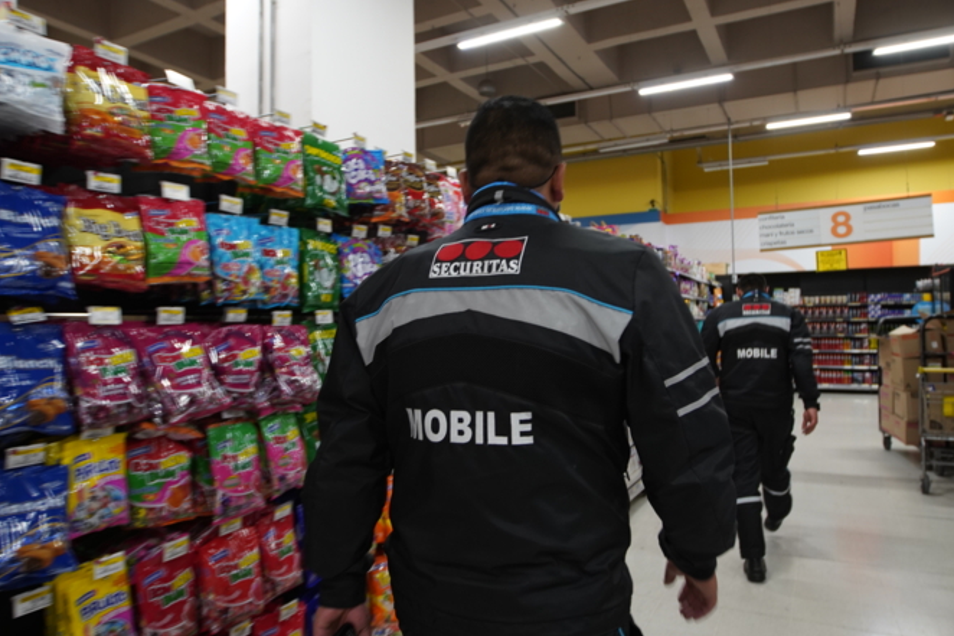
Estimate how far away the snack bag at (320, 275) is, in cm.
207.0
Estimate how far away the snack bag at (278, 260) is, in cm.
190.8
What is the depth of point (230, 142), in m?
1.778
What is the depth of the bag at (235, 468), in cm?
179.0
